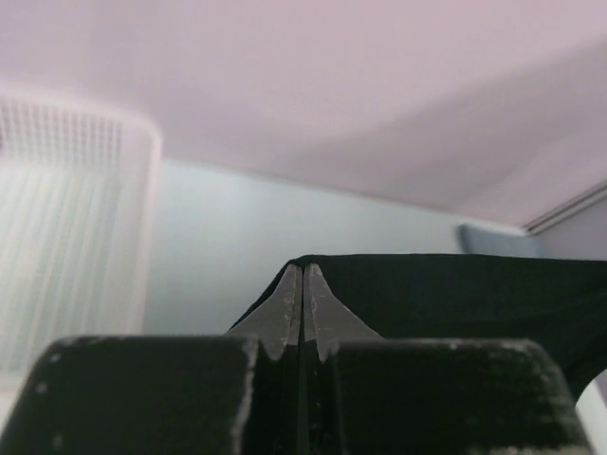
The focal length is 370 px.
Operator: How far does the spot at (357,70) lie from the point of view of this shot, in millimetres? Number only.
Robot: 481
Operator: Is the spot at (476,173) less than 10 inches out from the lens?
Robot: Nope.
